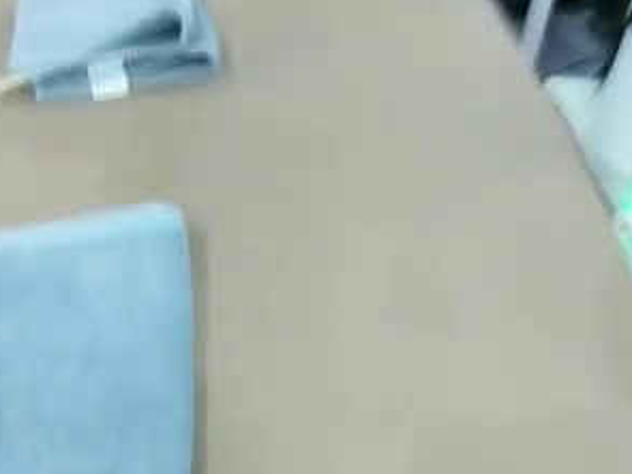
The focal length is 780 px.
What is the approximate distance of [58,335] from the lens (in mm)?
468

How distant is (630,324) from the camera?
1.736 ft

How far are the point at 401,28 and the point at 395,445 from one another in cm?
46.2

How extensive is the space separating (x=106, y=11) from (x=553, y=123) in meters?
0.43

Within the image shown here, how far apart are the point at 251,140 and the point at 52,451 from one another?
0.30 metres

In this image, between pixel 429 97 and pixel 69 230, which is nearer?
pixel 69 230

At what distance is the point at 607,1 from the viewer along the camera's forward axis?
2.60m

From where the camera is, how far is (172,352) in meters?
0.47

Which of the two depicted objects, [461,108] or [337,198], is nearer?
[337,198]

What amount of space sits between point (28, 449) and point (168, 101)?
1.116ft

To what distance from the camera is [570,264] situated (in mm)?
563

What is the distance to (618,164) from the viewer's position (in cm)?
85.5

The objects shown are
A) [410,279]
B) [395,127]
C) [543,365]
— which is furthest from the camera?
[395,127]

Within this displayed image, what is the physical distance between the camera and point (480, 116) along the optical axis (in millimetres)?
679

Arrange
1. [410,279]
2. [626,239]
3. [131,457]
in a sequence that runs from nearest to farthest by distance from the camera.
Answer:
1. [131,457]
2. [410,279]
3. [626,239]

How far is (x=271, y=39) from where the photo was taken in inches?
28.77

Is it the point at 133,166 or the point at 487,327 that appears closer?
the point at 487,327

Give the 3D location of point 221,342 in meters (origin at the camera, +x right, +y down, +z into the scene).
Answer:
(-0.059, 0.066, 0.483)

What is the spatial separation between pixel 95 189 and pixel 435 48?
1.207ft

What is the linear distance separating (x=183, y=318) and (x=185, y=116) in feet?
0.71

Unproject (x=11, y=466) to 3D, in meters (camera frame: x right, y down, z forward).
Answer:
(-0.170, 0.129, 0.403)

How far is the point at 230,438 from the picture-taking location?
1.432 ft

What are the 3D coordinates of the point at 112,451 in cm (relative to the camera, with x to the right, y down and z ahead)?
(-11.4, 12.1, 41.8)
